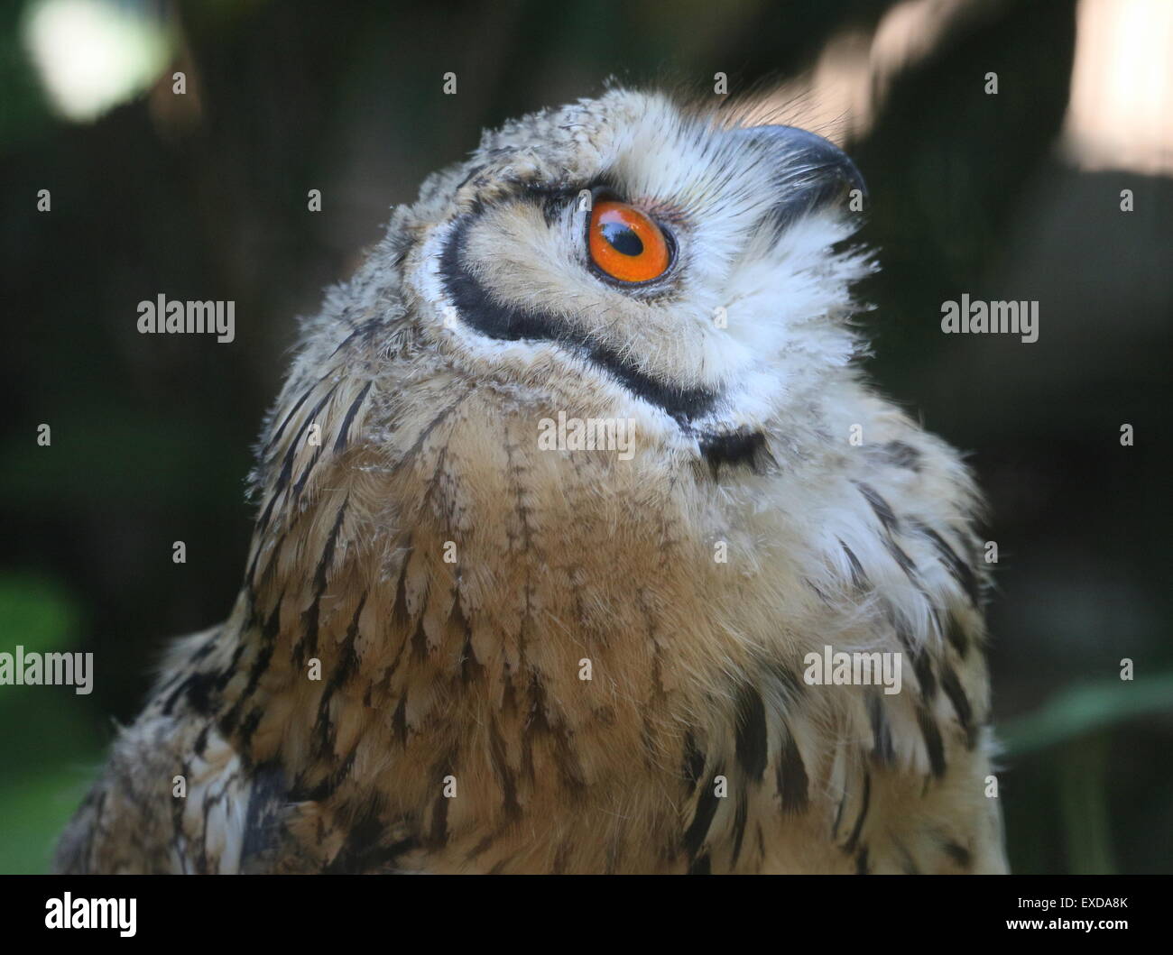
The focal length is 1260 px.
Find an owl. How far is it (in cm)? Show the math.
Location: (585, 544)
Edges: (63, 867), (872, 262)
Apparent size = sqrt((872 - 63)^2 + (867 - 262)^2) = 1010 px
True size ≈ 26.0 cm
Depth = focal length * true size / apparent size = 1260 * 26.0 / 1010 = 32.4 cm
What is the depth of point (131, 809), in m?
0.385
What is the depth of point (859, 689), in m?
0.340
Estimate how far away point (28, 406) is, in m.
0.448
